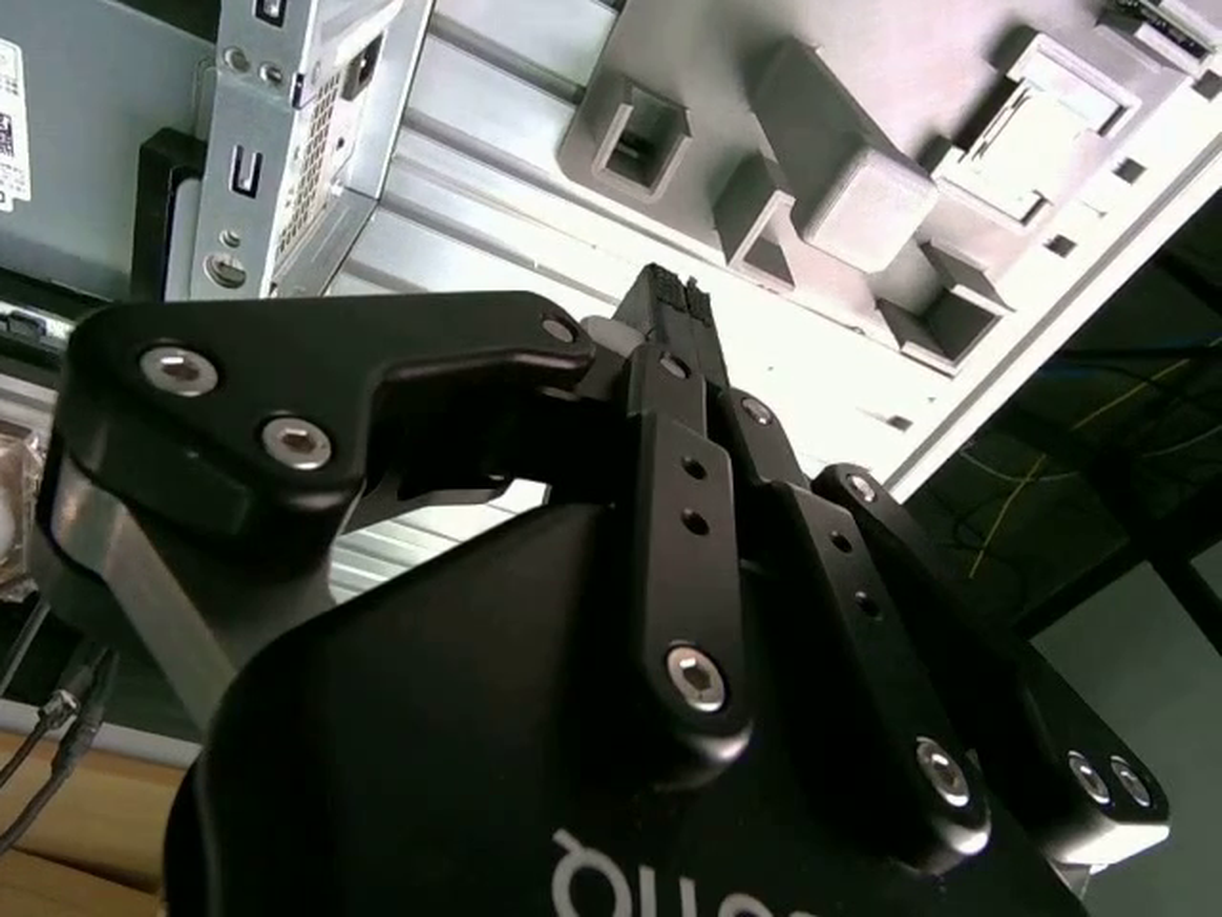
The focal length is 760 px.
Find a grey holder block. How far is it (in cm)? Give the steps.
Location: (757, 191)
Opposite edges: (754, 157), (754, 277)
Size in the image = 277 - 157 = 120 px
True size: about 5.2 cm
Depth = focal length * true size / size in the image = 760 * 5.2 / 120 = 32.9 cm
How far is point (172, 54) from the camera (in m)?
0.163
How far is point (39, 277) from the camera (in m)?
0.196
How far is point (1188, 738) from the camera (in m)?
1.451
